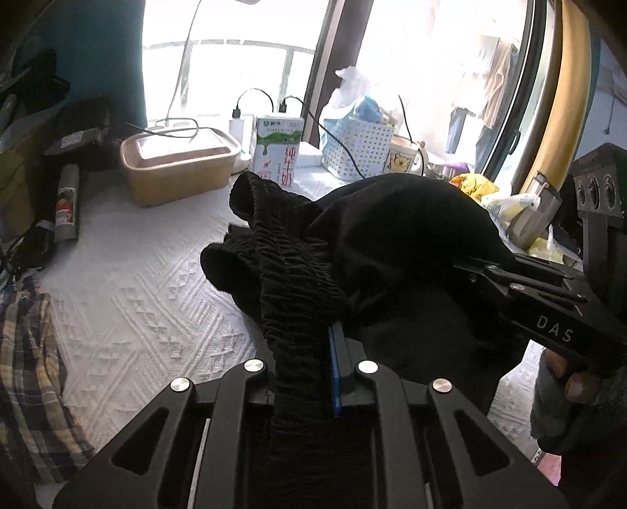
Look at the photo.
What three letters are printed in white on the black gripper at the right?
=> DAS
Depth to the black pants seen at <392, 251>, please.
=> Close to 0.131 meters.
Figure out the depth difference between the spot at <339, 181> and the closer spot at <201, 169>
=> Depth difference is 0.138 meters.
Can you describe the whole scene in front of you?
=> I'm looking over a white, textured surface beside bright windows, with black clothing and dark gripper parts in the foreground. Toward the back are a tan container, a white carton, a pale basket and some cables. Another gripper is at the right, with a gloved hand near it, and clothes hang beyond the glass.
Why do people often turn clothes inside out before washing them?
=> It helps protect the outer side of the fabric from fading and rubbing.
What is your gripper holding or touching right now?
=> My gripper is holding a piece of black clothing by its gathered, stretchy-looking edge.
